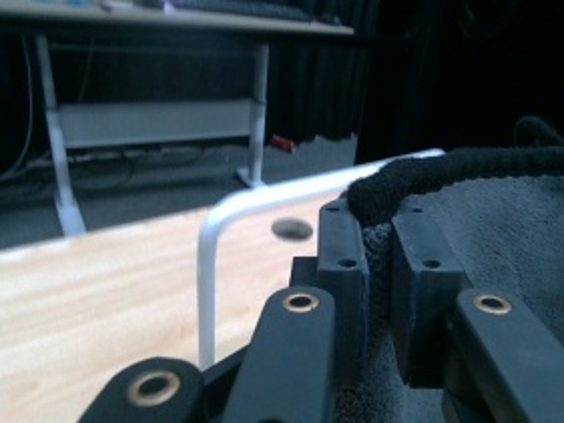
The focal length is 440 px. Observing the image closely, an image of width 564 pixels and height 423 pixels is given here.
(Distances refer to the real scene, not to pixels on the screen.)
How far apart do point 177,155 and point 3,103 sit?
0.708 metres

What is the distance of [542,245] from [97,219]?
1.656m

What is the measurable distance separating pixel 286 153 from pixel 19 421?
6.963 ft

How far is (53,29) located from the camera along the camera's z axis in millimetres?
917

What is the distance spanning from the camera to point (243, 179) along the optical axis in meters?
1.972

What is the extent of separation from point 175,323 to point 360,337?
1.059 feet

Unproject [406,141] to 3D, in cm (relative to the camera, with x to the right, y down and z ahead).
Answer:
(44.5, -25.0, 151.7)

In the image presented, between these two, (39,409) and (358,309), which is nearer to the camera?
(358,309)

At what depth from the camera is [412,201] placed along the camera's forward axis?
0.116m

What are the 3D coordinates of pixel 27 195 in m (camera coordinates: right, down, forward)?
(-0.945, -0.060, 1.727)

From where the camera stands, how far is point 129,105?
5.279 feet

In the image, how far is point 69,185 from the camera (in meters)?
1.585

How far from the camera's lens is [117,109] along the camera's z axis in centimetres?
158.9

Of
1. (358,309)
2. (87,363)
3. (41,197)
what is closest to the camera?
(358,309)

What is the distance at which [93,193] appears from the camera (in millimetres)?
1782

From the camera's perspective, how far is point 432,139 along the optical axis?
158.0cm

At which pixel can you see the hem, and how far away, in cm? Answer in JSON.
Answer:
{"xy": [506, 165], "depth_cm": 14.2}

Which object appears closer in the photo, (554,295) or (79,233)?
(554,295)
